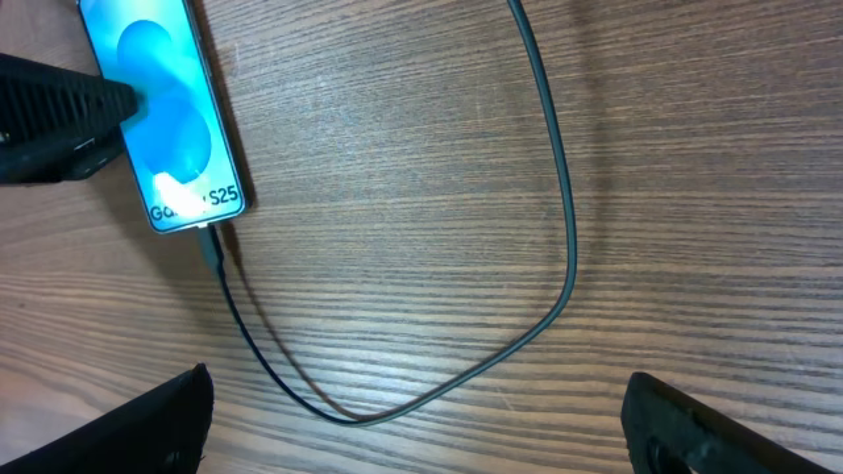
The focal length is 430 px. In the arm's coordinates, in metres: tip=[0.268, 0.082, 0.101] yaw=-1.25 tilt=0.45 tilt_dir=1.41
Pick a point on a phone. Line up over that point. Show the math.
Phone: pixel (145, 38)
Going straight down, the gripper lands at: (516, 260)
Gap right in the picture ≈ -0.213 m
Gap up in the picture ≈ 0.111 m
Picture right, in the arm's axes = (cos(yaw), sin(yaw)) = (cos(-1.25), sin(-1.25)) = (0.315, -0.949)
Picture up, in the arm's axes = (-sin(yaw), cos(yaw)) = (0.949, 0.315)
Move = gap right × picture right + gap up × picture up = -0.213 × (0.315, -0.949) + 0.111 × (0.949, 0.315) = (0.038, 0.237) m
Goal = tip + move = (0.268, 0.082) + (0.038, 0.237) = (0.306, 0.319) m
Distance to move = √(0.038² + 0.237²) = 0.240 m
Already lined up (within 0.02 m)? 0.240 ≥ 0.02, so no
